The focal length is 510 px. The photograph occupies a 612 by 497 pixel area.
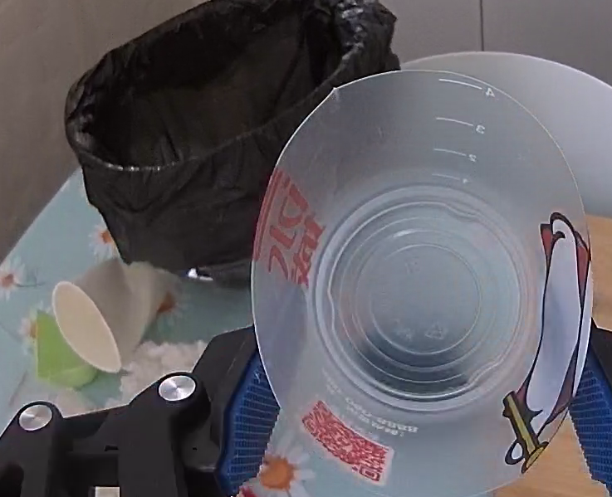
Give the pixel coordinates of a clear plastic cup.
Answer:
[419,299]

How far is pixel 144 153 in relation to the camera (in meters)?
0.456

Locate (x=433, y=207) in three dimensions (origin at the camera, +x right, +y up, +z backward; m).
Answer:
(0.025, 0.008, -0.097)

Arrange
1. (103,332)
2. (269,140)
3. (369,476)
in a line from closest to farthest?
(369,476) < (269,140) < (103,332)

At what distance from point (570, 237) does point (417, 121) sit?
0.120 ft

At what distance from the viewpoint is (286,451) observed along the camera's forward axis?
14.01 inches

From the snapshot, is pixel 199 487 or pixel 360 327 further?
pixel 360 327

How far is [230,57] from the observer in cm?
47.5

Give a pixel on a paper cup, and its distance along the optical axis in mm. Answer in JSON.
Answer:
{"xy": [87, 328], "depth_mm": 390}

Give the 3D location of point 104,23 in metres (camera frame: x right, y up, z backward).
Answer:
(-0.391, 0.386, -0.826)

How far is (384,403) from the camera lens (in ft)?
0.323

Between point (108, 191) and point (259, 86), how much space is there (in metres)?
0.233

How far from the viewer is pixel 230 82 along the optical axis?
49.1 cm

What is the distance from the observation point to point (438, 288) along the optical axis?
0.323ft

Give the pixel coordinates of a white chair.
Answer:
(552,125)

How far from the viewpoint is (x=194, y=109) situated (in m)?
0.493

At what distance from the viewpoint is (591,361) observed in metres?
0.085

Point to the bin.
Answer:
[220, 142]

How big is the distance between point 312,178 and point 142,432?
0.056 m

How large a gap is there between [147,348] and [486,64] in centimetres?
41.3

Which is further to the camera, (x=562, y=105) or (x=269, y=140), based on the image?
(x=562, y=105)
